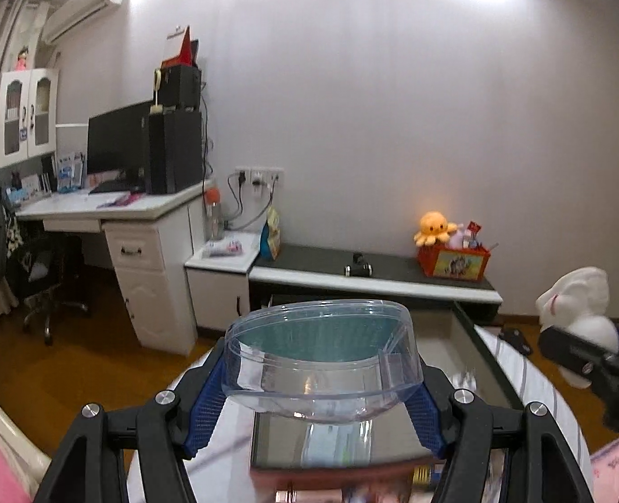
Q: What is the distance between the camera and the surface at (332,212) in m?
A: 1.38
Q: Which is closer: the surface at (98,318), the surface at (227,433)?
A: surface at (227,433)
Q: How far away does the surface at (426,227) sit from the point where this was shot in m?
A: 1.20
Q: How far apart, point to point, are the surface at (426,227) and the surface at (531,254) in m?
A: 0.86
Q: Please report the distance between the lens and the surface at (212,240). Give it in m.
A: 1.32
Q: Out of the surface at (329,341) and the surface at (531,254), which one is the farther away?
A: surface at (531,254)
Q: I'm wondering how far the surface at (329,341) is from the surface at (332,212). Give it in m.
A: 1.32
